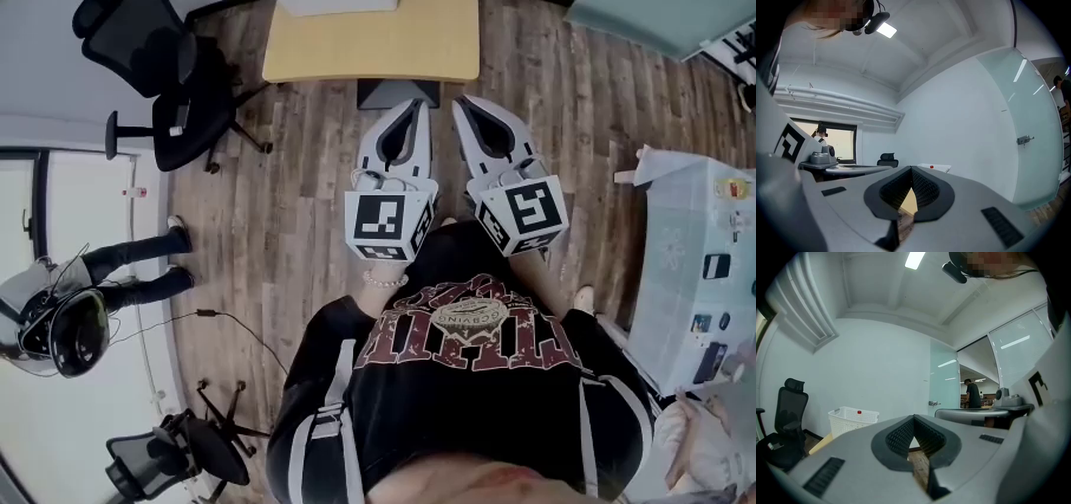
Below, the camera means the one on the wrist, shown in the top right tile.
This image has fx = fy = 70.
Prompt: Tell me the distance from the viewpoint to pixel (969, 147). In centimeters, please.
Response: 88.6 cm

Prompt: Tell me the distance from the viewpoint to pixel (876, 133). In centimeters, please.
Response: 175.0 cm

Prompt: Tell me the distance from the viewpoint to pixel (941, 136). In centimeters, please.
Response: 119.5 cm

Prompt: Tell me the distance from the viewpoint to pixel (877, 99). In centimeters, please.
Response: 186.6 cm

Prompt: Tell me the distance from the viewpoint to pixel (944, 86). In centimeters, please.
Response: 122.8 cm

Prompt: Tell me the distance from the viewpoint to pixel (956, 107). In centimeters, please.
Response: 106.3 cm

